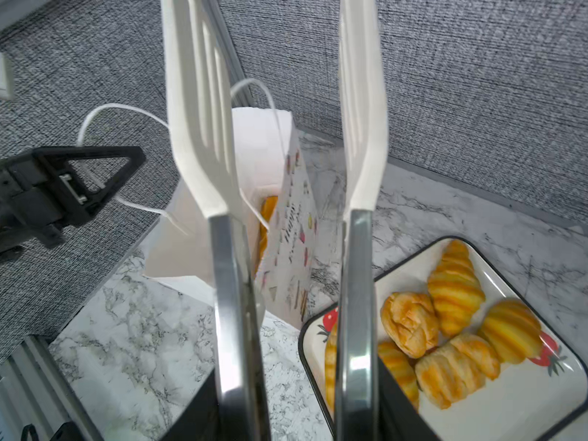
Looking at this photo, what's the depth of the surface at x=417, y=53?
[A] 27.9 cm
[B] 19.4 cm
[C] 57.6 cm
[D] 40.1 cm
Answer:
D
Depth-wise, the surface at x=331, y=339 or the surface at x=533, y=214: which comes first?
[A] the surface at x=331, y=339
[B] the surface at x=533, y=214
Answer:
A
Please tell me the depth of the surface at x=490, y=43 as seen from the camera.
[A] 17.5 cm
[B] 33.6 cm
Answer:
B
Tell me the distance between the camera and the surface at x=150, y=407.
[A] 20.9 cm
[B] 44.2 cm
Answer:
B
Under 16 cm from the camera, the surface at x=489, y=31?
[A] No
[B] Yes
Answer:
A
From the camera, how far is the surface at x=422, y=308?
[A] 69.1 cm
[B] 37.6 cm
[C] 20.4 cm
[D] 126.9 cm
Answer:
B
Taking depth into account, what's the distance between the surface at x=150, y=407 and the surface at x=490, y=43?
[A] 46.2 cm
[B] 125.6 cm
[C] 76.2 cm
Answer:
C
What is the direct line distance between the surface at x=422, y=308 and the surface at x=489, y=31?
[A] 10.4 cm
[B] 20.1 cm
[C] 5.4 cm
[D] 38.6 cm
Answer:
D
